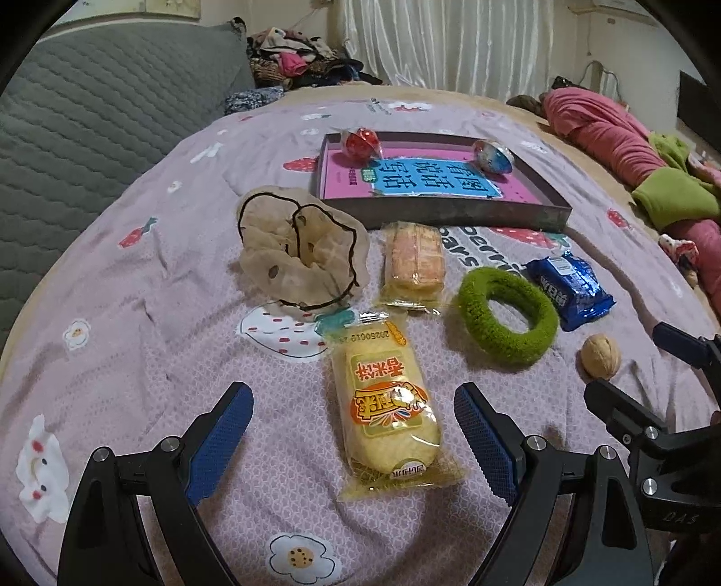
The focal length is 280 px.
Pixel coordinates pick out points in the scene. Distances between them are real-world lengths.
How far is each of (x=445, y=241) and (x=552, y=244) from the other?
5.29 inches

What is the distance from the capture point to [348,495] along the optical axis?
0.108 m

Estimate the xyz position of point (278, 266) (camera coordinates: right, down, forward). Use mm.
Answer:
(-50, -27, 175)

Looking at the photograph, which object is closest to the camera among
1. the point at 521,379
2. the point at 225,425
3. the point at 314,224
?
the point at 225,425

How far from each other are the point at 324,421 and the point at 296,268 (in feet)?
0.326

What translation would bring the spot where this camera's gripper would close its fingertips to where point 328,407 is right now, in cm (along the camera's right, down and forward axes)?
(-1.5, 1.8, 1.2)

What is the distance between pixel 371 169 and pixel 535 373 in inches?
12.63

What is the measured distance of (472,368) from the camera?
15.3 cm

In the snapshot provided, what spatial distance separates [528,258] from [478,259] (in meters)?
0.056

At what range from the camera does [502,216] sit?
0.845ft

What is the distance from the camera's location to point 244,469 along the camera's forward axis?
117mm

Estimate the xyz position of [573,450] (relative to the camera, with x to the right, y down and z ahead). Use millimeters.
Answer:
(124, 80, 106)

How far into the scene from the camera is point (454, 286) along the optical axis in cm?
20.1

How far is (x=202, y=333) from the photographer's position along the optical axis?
0.171 meters

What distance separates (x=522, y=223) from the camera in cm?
26.4

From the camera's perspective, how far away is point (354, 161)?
368 mm

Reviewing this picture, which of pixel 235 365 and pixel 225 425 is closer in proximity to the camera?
pixel 225 425

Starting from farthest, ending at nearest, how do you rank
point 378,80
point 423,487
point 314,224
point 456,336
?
point 378,80 → point 314,224 → point 456,336 → point 423,487

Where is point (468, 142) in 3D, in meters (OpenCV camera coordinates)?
(0.194, -0.288, 0.391)

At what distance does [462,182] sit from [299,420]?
341mm

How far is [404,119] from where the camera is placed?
20.05 inches

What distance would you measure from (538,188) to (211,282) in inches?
16.52

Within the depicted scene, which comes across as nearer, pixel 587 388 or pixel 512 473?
pixel 512 473

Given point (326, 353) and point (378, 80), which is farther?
point (378, 80)

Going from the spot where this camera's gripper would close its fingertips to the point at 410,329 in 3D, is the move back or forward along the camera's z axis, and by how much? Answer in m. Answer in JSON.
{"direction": "forward", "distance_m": 0.044}

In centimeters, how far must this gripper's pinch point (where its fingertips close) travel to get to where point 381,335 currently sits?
2.9

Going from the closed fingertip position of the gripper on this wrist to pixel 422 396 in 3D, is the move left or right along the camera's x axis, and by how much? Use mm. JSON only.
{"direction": "right", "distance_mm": 32}
